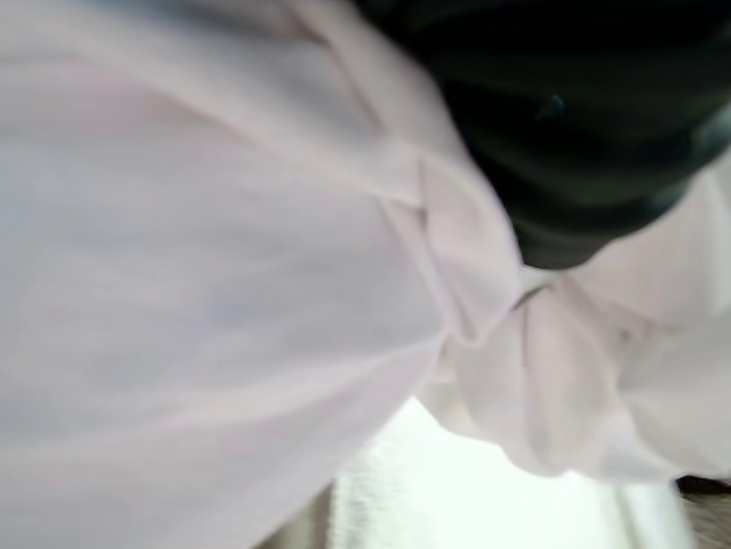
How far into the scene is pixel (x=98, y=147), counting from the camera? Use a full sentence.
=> From the lens, pixel (x=98, y=147) is about 0.068 meters away.
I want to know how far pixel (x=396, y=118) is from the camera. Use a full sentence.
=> From the lens, pixel (x=396, y=118) is about 0.067 meters away.
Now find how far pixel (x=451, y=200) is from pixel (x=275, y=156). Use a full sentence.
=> The distance separating pixel (x=275, y=156) and pixel (x=451, y=200) is roughly 0.036 meters.
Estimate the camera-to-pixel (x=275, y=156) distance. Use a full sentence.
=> The range from the camera to pixel (x=275, y=156) is 0.072 meters.
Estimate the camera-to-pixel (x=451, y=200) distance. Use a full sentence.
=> Seen from the camera, pixel (x=451, y=200) lies at a depth of 0.075 meters.
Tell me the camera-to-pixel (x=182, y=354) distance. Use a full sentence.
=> The estimated depth of pixel (x=182, y=354) from the camera is 0.072 meters.
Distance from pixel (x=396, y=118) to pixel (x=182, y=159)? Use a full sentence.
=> As the crow flies, pixel (x=182, y=159) to pixel (x=396, y=118) is 0.041 meters.
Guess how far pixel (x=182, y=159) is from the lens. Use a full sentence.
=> Pixel (x=182, y=159) is at a depth of 0.070 meters.
